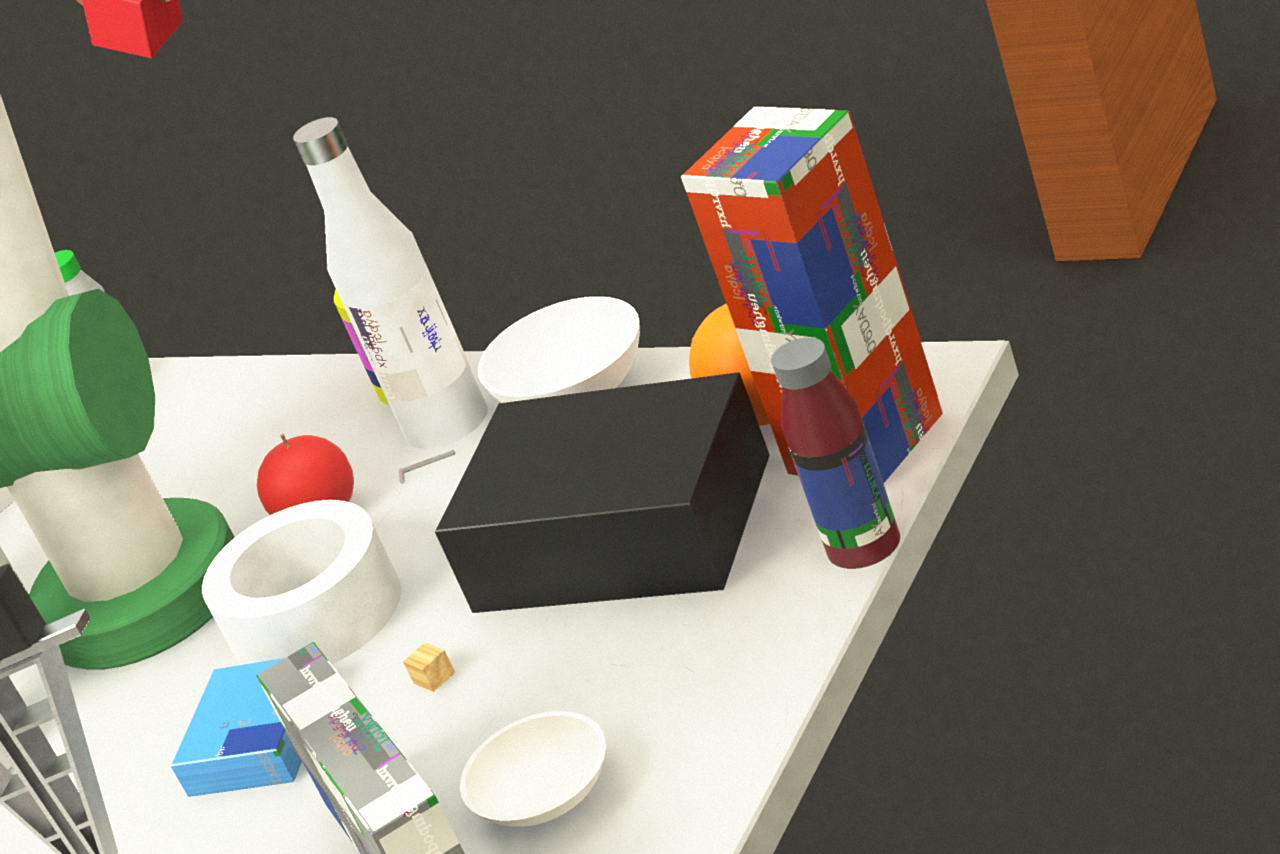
Q: camera to the box at 355,761 distance pls
(A) 248cm
(B) 525cm
(C) 118cm
A: (C)
Q: camera to point 592,126 distance pls
(A) 584cm
(B) 218cm
(C) 357cm
(D) 133cm
A: (C)
Q: camera to the hex key at 423,464 distance pls
(A) 76cm
(B) 158cm
A: (B)
Q: camera to point 336,474 distance pls
(A) 75cm
(B) 153cm
A: (B)
Q: camera to the bottle at 391,299 distance pls
(A) 301cm
(B) 153cm
A: (B)
Q: camera to point 736,467 distance pls
(A) 140cm
(B) 281cm
A: (A)
Q: Point 722,125 — depth?
(A) 184cm
(B) 343cm
A: (B)
